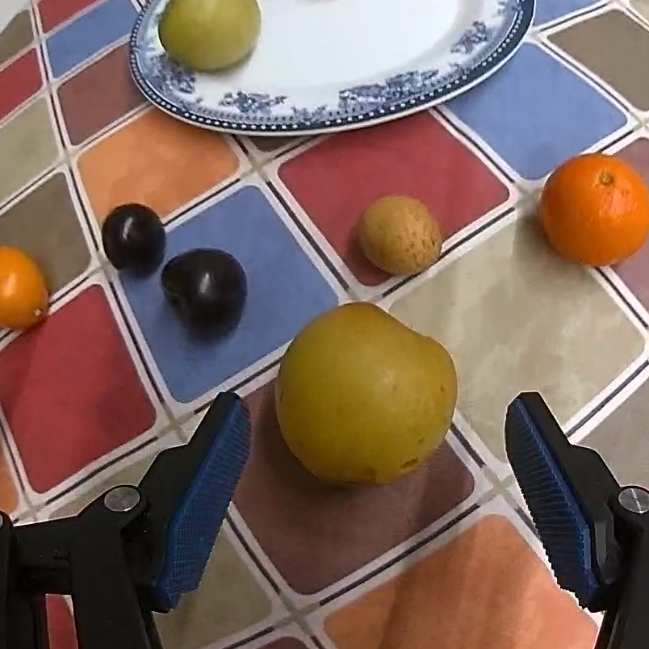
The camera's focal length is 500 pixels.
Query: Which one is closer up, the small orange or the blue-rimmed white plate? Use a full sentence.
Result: Of the small orange and the blue-rimmed white plate, the lower depth value goes to the small orange.
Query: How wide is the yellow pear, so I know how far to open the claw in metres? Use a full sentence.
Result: The yellow pear is roughly 0.046 m across.
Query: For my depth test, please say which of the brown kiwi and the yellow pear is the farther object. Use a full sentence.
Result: As for the brown kiwi and the yellow pear, the farther away is the brown kiwi.
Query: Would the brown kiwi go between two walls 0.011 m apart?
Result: No.
